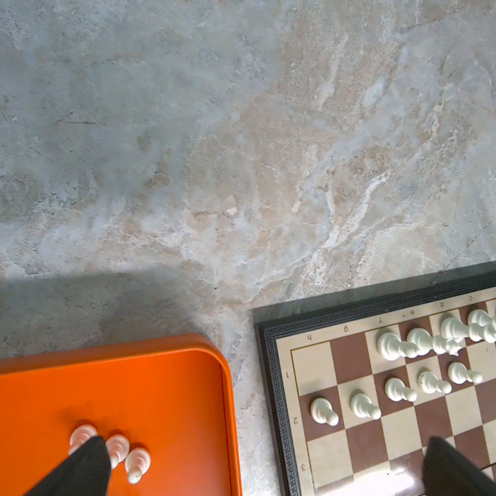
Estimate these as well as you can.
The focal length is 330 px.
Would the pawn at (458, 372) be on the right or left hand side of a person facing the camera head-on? left
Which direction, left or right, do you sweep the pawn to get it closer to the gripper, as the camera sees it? left
